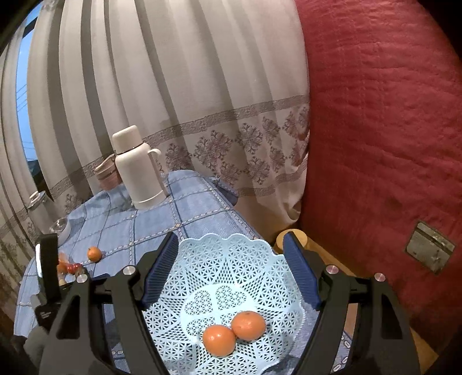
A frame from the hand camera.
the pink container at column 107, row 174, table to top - 17.1 centimeters
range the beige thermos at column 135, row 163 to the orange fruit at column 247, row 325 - 46.5 centimeters
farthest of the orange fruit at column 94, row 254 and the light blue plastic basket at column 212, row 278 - the orange fruit
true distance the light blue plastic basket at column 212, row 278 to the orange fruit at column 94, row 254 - 30.5 centimeters
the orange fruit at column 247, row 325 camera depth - 15.0 centimeters
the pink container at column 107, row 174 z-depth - 45.3 centimeters
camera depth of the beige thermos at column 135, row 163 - 44.8 centimeters
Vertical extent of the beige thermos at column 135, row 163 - 22.5 centimeters
